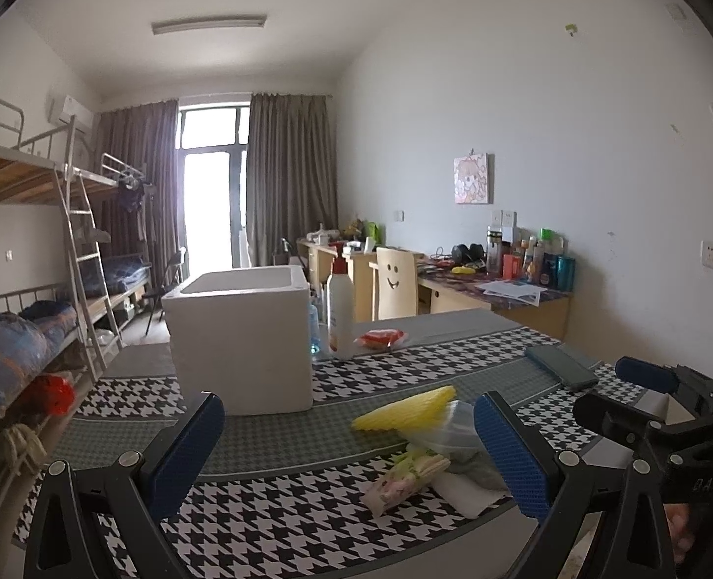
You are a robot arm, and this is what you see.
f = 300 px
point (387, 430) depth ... 32.1 centimeters.
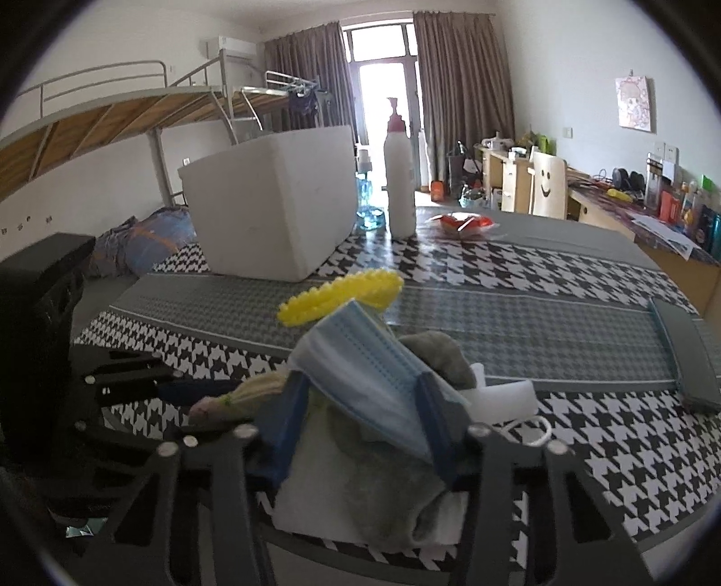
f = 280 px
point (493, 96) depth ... 240.4 centimeters.
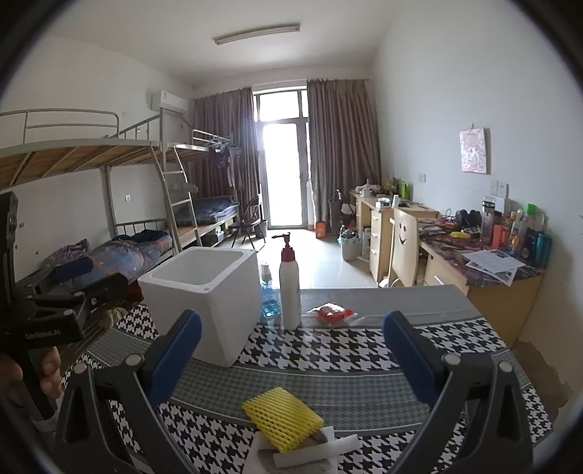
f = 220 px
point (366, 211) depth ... 253.3 centimeters.
